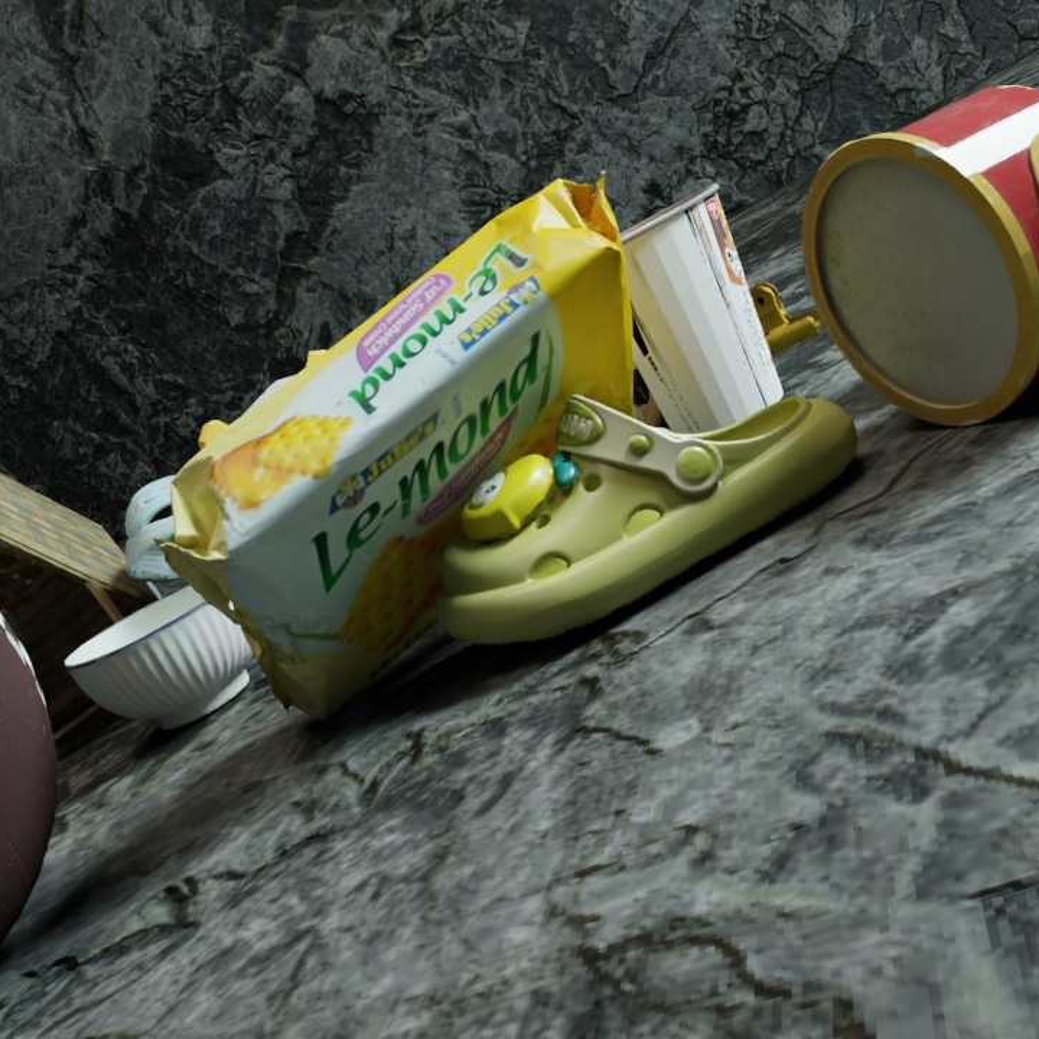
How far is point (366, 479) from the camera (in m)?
0.555
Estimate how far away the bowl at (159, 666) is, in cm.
77.9
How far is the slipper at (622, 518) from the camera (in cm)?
54.7
